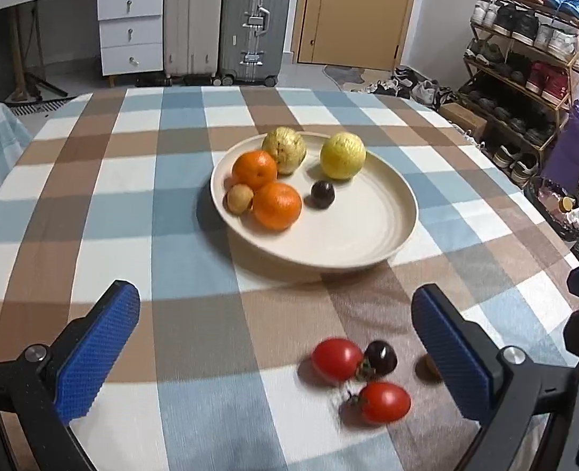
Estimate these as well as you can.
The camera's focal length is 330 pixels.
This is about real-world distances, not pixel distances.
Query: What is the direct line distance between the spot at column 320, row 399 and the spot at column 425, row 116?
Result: ~53.8 centimetres
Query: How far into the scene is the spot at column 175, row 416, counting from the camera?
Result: 16.7 centimetres or so.
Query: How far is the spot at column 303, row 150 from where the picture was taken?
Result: 32.9 centimetres, roughly.
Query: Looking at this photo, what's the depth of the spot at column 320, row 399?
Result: Its depth is about 19.0 centimetres.
